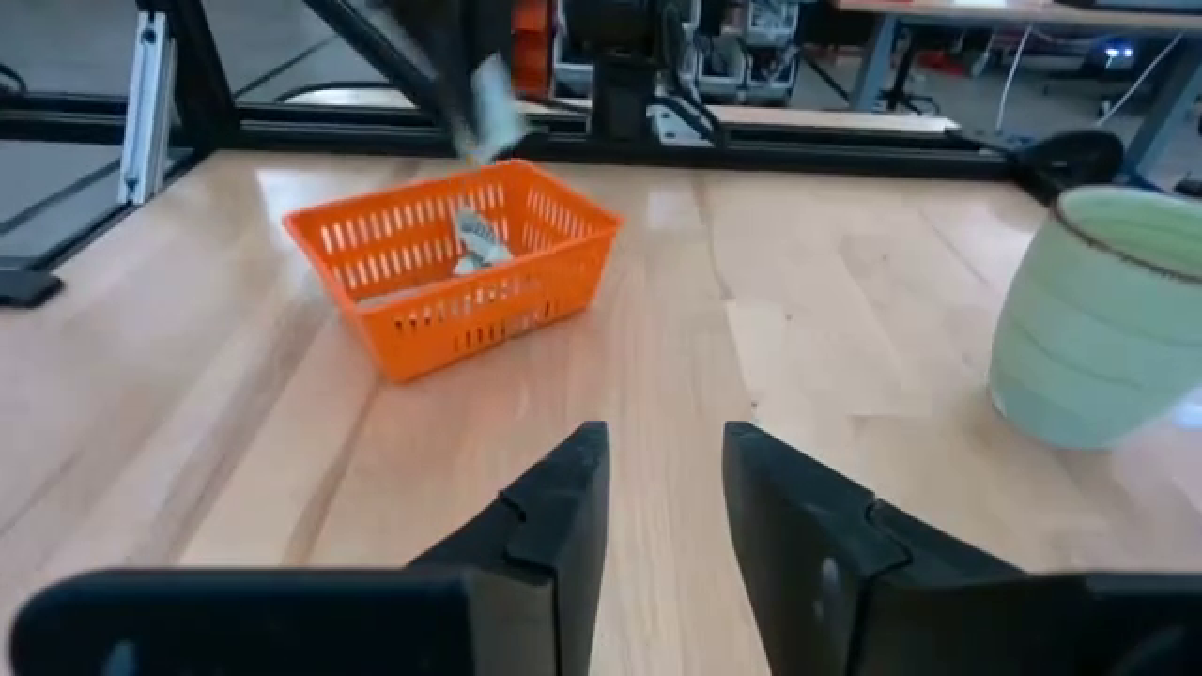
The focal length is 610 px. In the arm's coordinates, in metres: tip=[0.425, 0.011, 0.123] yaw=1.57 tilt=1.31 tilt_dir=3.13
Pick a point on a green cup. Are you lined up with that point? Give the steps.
Green cup: pixel (1095, 367)
Where the gripper would land, going straight down: below the picture
Error right in the picture ≈ 0.199 m
Error up in the picture ≈ 0.122 m
Picture right, in the arm's axes = (cos(yaw), sin(yaw)) = (cos(1.57), sin(1.57)) = (0.001, 1.000)
Picture up, in the arm's axes = (-sin(yaw), cos(yaw)) = (-1.000, 0.001)
Move = error right · picture right + error up · picture up = 0.199 · (0.001, 1.000) + 0.122 · (-1.000, 0.001) = (-0.122, 0.199) m
Target = tip + move = (0.425, 0.011) + (-0.122, 0.199) = (0.303, 0.210) m
Length of the move = √((-0.122)² + 0.199²) = 0.233 m
Lined up (within 0.02 m)? 0.233 ≥ 0.02, so no
